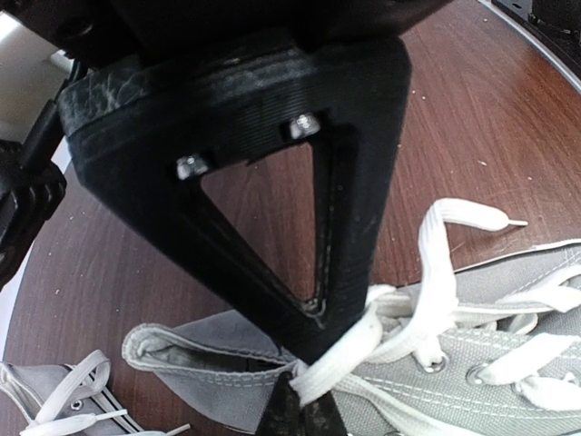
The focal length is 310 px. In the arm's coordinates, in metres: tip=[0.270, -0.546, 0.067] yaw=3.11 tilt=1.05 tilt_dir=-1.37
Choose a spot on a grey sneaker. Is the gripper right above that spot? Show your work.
Grey sneaker: at (468, 351)
Going straight down, the gripper lands at: (341, 391)
Gap right in the image ≈ 0.054 m
Gap up in the image ≈ 0.004 m
Image right, in the arm's axes = (cos(yaw), sin(yaw)) = (cos(3.11), sin(3.11)) = (-1.000, 0.032)
Image up, in the arm's axes = (-sin(yaw), cos(yaw)) = (-0.032, -1.000)
Move = gap right × image right + gap up × image up = 0.054 × (-1.000, 0.032) + 0.004 × (-0.032, -1.000) = (-0.054, -0.002) m
Goal = tip + move = (0.270, -0.546) + (-0.054, -0.002) = (0.216, -0.548) m
Distance to move = √((-0.054)² + (-0.002)²) = 0.054 m
Lined up (within 0.02 m)? 0.054 ≥ 0.02, so no
